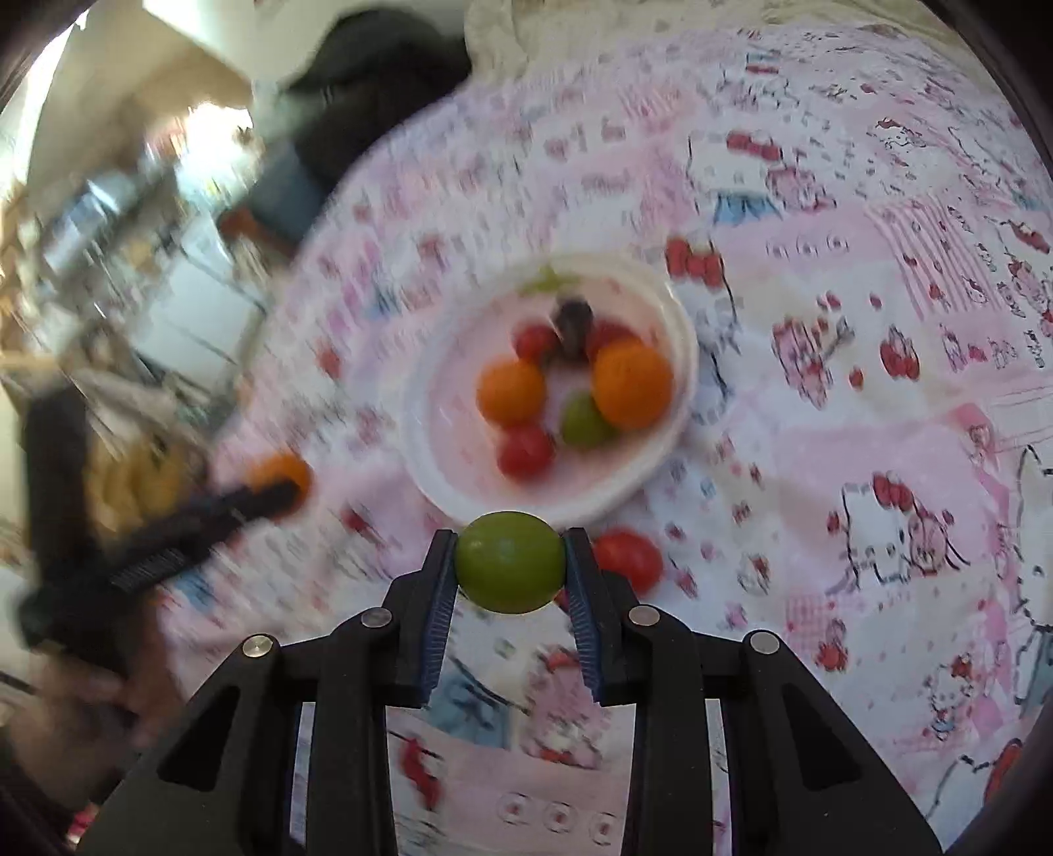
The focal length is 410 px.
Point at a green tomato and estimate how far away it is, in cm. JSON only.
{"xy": [509, 561], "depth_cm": 10.7}
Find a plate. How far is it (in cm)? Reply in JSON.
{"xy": [420, 422], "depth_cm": 28.2}
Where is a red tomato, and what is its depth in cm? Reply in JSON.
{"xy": [626, 560], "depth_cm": 17.6}
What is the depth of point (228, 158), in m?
1.887
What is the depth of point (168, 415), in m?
1.112
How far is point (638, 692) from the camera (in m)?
0.061
